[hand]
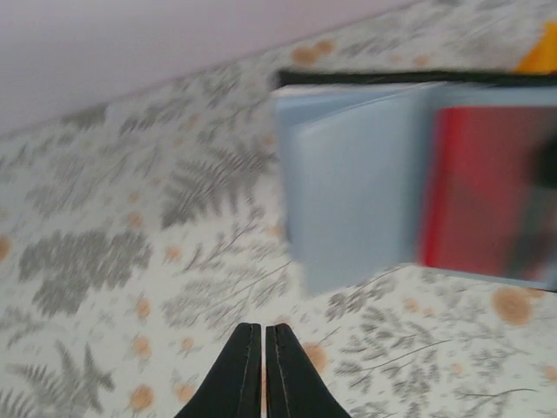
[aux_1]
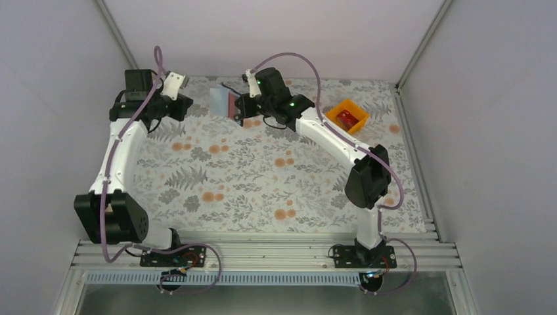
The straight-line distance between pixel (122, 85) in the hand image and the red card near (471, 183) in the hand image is 43.1 cm.
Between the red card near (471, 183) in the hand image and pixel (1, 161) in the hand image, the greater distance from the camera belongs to pixel (1, 161) in the hand image.
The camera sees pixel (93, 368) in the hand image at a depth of 32.5 cm.
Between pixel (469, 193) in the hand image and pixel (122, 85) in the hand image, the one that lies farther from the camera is pixel (122, 85) in the hand image.
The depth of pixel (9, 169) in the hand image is 40.8 cm.
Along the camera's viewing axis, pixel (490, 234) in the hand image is 17.7 cm out.
